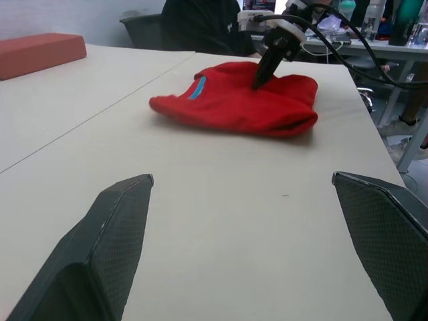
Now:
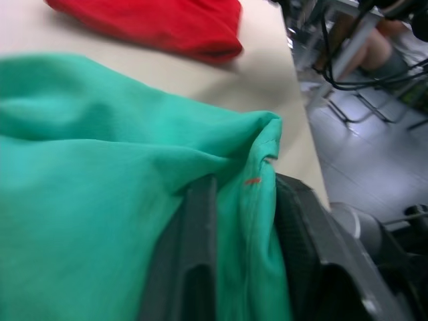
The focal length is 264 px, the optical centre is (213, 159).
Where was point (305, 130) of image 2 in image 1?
[387, 160]
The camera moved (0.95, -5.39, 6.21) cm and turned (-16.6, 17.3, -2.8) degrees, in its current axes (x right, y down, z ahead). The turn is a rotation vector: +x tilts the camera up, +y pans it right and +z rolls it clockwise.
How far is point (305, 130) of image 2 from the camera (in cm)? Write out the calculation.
In image 1: (387, 160)
Lens distortion: small
Corrected for the turn = (387, 160) rotated by (16.6, -17.3, 2.8) degrees = (294, 92)
Parallax in y = 92 - 130 = -38 px
Pixels from centre = 92 - 159 = -67 px
Depth = (focal length * move down - pixels from centre * move ahead) / parallax = (264 * (-5.39) - (-67) * 6.21) / (-38) = (-1422.96 - (-416.07)) / (-38) = -1006.89 / (-38) = 26.5 cm
